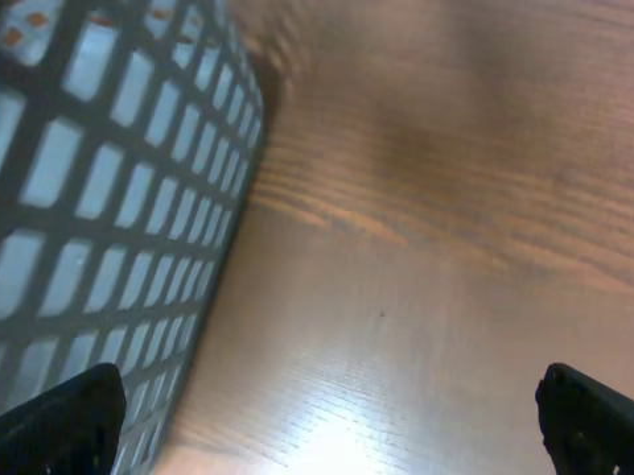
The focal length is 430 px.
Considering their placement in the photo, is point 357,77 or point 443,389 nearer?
point 443,389

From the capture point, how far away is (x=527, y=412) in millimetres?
289

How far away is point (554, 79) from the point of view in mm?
317

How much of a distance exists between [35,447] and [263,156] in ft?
0.967

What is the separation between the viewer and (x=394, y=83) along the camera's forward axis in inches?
13.35

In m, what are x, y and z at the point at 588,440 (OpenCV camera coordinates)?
(0.048, 0.036, 0.073)

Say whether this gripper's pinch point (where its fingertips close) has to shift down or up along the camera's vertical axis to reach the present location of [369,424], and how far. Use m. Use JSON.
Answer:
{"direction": "down", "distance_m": 0.100}

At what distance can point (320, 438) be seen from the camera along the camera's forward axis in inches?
12.18

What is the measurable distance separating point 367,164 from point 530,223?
12.7 cm

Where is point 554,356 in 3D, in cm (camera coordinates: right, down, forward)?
(16.4, 8.3, 29.0)

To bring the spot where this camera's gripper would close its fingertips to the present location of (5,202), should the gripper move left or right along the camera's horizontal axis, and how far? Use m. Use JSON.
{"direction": "left", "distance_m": 0.085}

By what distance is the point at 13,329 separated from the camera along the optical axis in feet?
0.438

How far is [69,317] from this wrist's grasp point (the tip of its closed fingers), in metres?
0.113

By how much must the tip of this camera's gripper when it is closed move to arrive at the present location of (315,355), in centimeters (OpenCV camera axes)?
(-0.2, 5.4, 22.4)

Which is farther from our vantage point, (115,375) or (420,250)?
(420,250)

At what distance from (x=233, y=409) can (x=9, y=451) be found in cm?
27.4

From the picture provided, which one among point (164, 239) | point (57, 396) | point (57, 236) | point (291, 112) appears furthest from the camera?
point (291, 112)

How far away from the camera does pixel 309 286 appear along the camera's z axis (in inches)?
12.89

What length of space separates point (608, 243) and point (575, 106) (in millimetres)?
104

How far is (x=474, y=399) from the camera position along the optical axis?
0.295 metres

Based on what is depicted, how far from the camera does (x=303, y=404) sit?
1.034 ft

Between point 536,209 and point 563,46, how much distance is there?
12.8 cm

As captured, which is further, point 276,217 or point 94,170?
point 276,217

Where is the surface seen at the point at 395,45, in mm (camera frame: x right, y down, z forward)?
(63, -155, 343)

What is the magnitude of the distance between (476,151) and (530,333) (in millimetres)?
138

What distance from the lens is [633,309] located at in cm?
28.6

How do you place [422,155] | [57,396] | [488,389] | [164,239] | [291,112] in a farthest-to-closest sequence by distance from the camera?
1. [291,112]
2. [422,155]
3. [488,389]
4. [164,239]
5. [57,396]
